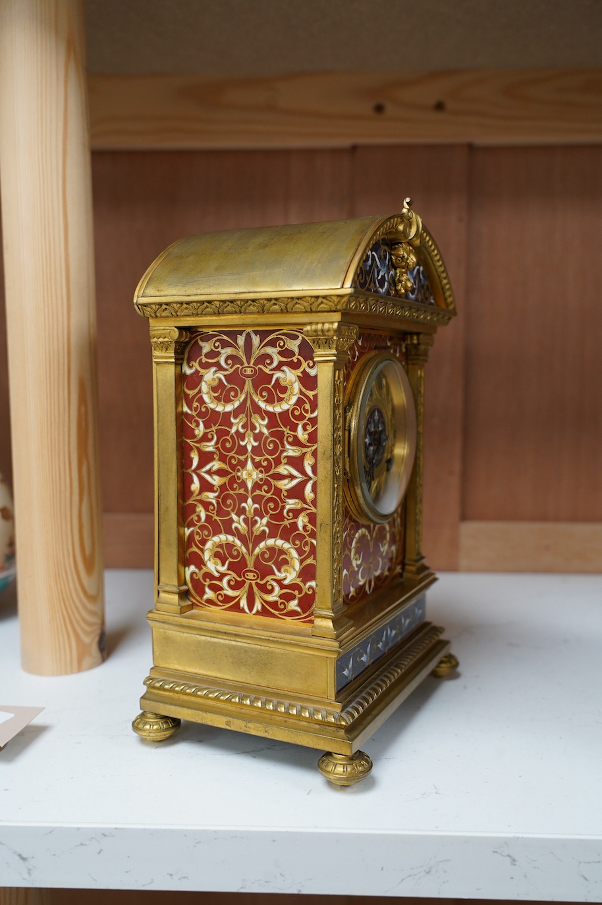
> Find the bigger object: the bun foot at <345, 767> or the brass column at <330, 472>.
the brass column
